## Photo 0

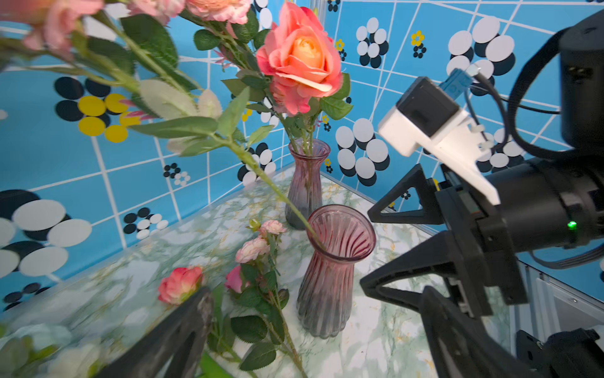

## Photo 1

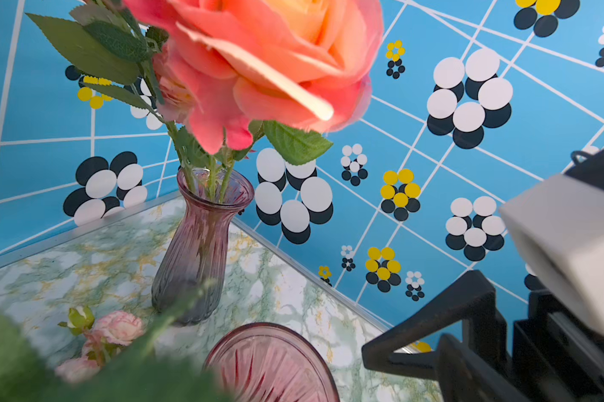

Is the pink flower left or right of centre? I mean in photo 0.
Left.
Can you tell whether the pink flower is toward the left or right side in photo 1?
Left.
